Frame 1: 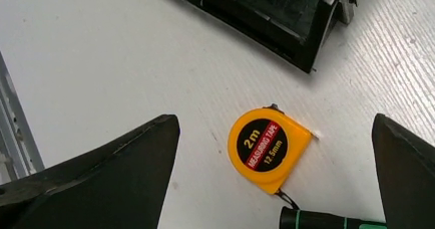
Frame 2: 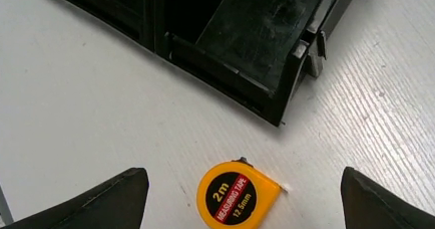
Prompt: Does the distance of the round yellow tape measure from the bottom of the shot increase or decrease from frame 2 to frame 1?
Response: increase

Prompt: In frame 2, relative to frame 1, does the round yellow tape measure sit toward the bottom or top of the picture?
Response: bottom

